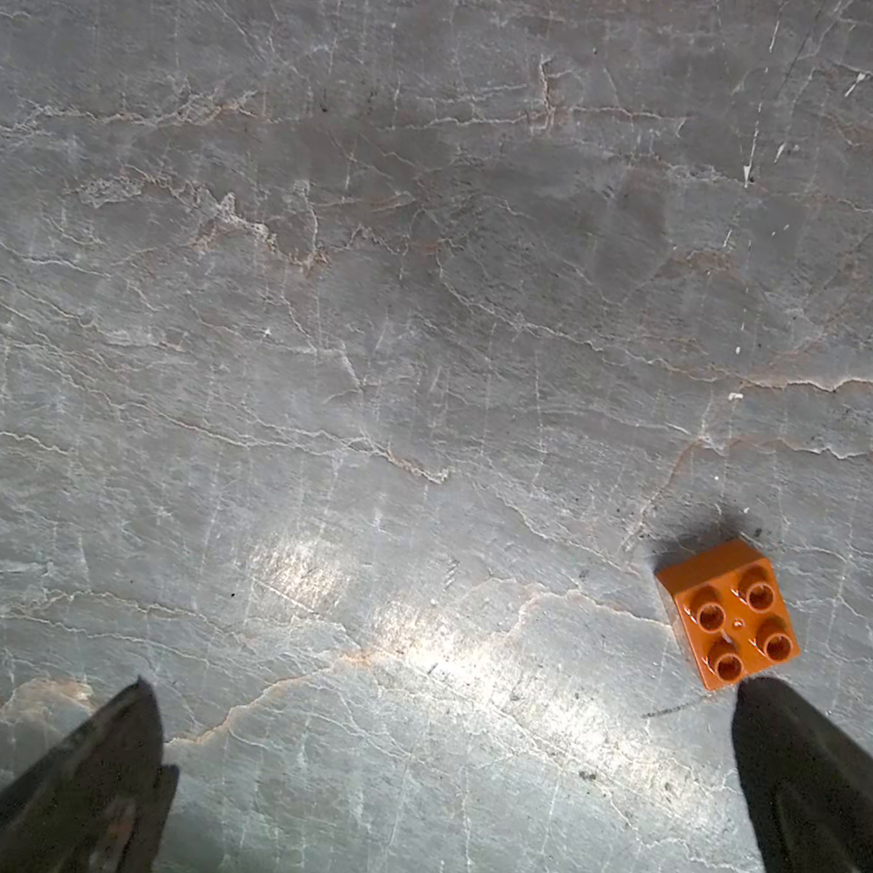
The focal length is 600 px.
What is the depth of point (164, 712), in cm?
20.8
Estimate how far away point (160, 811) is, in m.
0.100
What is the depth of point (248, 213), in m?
0.196
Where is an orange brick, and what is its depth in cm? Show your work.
Position in the image: (724, 593)
Edges: (682, 633), (779, 592)
Apparent size = √((779 - 682)² + (633 - 592)²) = 105 px
Physical size ≈ 3.1 cm
Distance from the camera = focal length · physical size / apparent size = 600 · 3.1 / 105 = 17.7 cm
